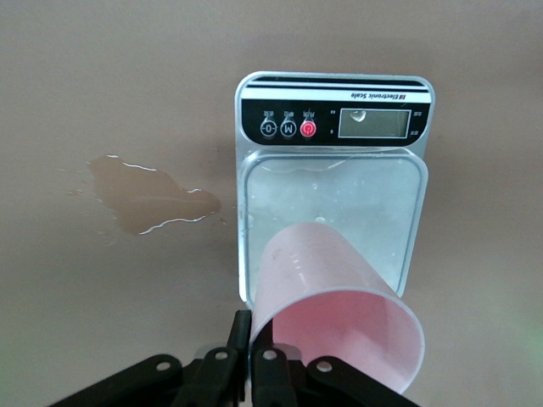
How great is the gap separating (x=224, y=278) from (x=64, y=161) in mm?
167

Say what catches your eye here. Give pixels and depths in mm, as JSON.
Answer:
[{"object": "brown liquid puddle", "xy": [145, 195], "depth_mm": 271}, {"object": "pink cup", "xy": [322, 280], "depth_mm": 139}, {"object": "grey scale", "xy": [280, 182], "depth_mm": 244}]

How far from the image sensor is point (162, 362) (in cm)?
11.0

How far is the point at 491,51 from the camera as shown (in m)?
0.248

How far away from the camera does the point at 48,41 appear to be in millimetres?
218

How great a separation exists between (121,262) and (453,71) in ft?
1.049

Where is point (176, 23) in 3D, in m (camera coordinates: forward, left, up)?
(0.221, 0.066, 0.125)

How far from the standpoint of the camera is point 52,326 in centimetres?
31.8

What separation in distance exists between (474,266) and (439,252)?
1.93 inches

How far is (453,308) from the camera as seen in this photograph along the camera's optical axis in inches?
14.28

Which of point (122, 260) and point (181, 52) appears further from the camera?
point (122, 260)

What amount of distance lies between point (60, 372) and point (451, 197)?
1.423 ft

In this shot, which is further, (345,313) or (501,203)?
(501,203)

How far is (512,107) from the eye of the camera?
269mm

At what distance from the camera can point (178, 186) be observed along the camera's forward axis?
27.1 cm

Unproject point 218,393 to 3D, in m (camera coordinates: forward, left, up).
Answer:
(0.091, 0.016, -0.052)

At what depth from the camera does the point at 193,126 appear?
0.251m
